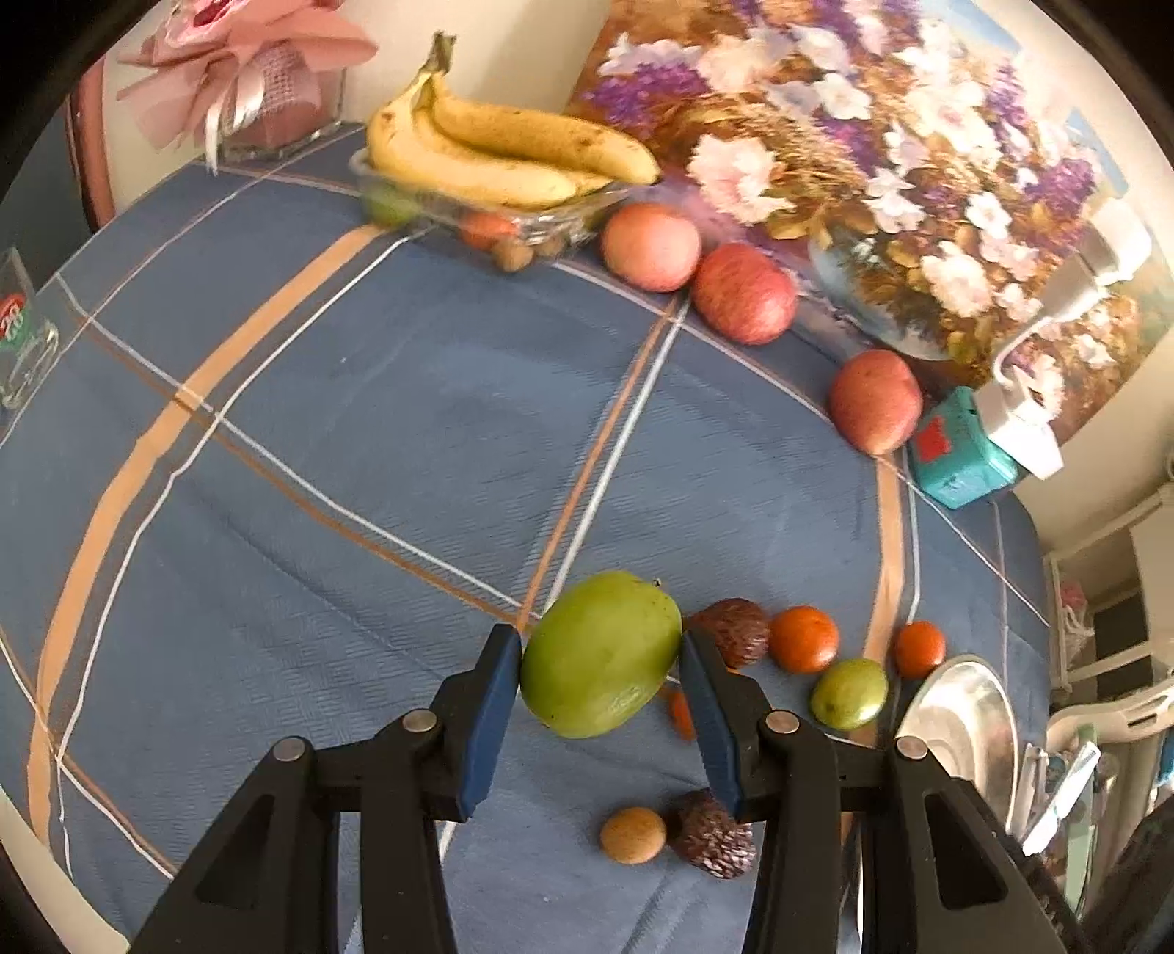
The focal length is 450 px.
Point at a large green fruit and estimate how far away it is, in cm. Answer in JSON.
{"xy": [601, 650], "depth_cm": 10.5}
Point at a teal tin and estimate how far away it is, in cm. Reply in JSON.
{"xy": [960, 465], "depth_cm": 28.3}
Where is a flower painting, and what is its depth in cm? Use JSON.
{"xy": [935, 260], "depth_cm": 24.1}
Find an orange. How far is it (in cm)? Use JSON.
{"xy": [805, 637], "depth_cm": 19.9}
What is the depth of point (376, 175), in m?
0.21
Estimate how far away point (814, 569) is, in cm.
24.2
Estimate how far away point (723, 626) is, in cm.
18.7
